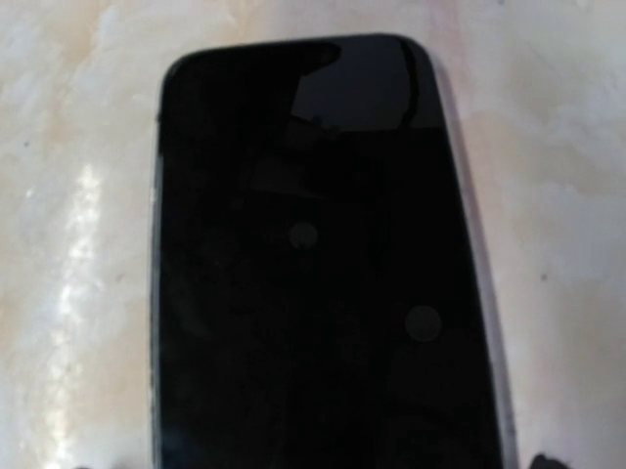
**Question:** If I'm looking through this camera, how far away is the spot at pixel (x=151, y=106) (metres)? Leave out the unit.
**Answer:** 0.130

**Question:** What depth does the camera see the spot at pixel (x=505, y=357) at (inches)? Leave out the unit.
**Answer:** 4.2

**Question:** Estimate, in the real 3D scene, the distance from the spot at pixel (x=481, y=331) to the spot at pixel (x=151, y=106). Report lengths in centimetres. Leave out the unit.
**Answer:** 10.1

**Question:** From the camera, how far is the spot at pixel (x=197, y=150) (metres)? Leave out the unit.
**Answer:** 0.118

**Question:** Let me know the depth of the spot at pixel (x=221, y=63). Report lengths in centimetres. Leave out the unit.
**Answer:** 12.6

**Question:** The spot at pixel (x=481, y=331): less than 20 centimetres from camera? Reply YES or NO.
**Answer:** YES

